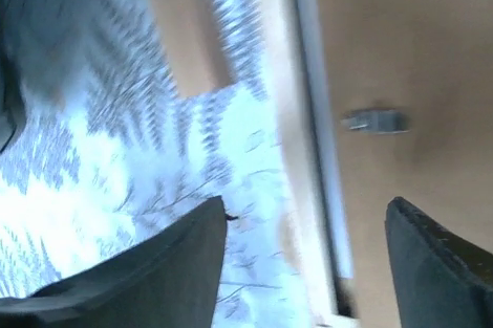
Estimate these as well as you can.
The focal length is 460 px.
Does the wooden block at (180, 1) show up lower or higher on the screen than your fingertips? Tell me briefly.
The wooden block at (180, 1) is higher in the photo.

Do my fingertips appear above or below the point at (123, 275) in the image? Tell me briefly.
The fingertips appear above the point at (123, 275) in the image.

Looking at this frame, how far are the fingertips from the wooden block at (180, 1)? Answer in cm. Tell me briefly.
The gap is 10.9 centimetres.

